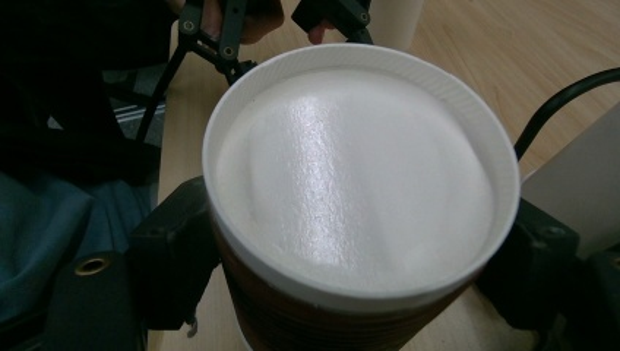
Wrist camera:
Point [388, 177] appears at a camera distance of 7.6 centimetres.
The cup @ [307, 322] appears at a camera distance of 6.1 centimetres.
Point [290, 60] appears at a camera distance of 8.6 centimetres.
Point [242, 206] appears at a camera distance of 7.1 centimetres.
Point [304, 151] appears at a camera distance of 7.9 centimetres.
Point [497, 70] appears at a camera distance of 33.6 centimetres.
